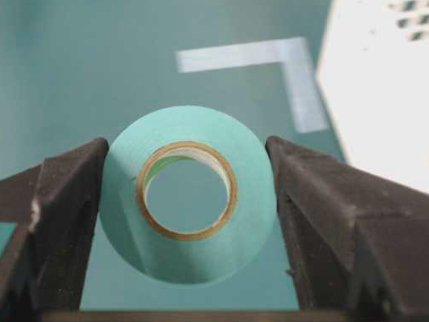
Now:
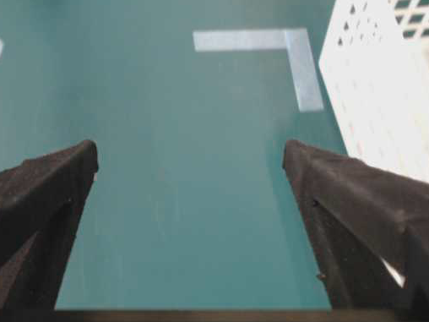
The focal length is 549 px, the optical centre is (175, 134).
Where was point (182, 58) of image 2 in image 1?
[168, 83]
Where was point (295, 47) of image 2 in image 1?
[291, 60]
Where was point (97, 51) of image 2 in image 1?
[74, 83]
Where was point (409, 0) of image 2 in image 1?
[414, 1]
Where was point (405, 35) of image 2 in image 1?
[411, 38]
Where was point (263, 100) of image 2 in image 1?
[260, 123]
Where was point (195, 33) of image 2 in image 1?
[180, 53]
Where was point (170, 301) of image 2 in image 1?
out of view
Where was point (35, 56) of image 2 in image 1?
[8, 93]
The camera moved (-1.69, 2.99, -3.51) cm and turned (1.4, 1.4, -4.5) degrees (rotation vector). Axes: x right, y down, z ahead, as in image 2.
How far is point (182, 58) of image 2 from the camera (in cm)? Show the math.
Match in image 1: (168, 83)
Lens distortion: small
Corrected for the turn = (168, 83) rotated by (-1.4, -1.4, 4.5) degrees = (158, 96)
Disparity in y = 96 - 58 = 38 px
Pixels from centre = 96 - 134 = -38 px
Depth = (focal length * move down - pixels from centre * move ahead) / disparity = (549 * 2.99 - (-38) * (-3.51)) / 38 = (1641.51 - 133.38) / 38 = 1508.13 / 38 = 39.7 cm
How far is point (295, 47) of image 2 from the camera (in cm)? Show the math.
Match in image 1: (291, 60)
Lens distortion: small
Corrected for the turn = (291, 60) rotated by (-1.4, -1.4, 4.5) degrees = (282, 83)
Disparity in y = 83 - 47 = 36 px
Pixels from centre = 83 - 134 = -51 px
Depth = (focal length * move down - pixels from centre * move ahead) / disparity = (549 * 2.99 - (-51) * (-3.51)) / 36 = (1641.51 - 179.01) / 36 = 1462.5 / 36 = 40.6 cm
